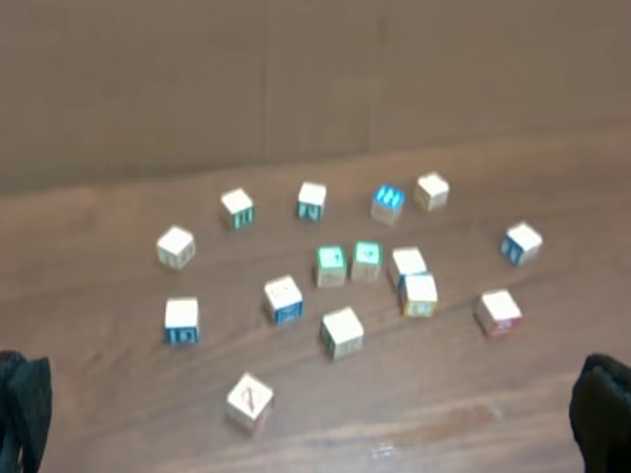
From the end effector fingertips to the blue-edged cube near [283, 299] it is 0.441 meters.
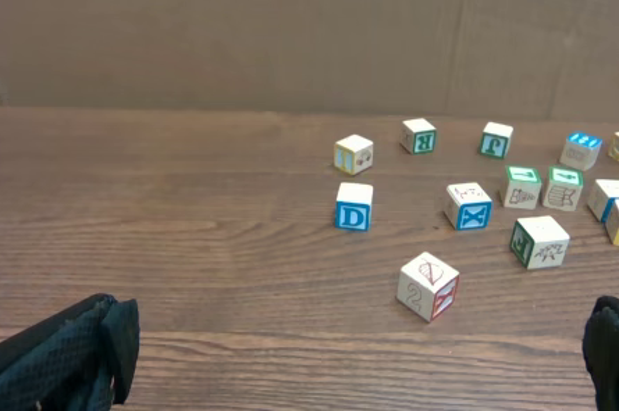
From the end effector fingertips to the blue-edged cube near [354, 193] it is 0.304 meters.
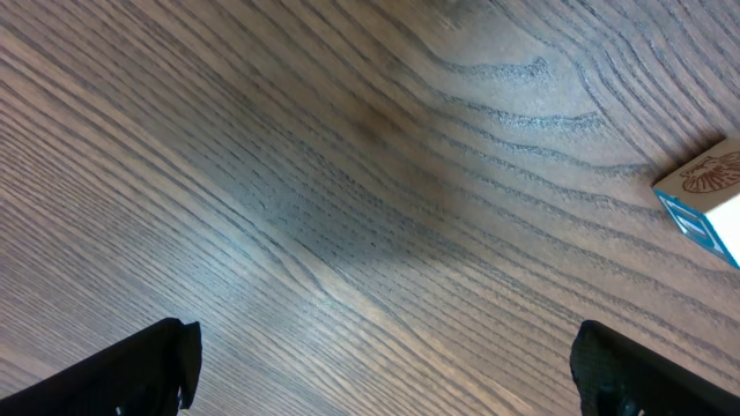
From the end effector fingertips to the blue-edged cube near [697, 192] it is 0.126 meters.
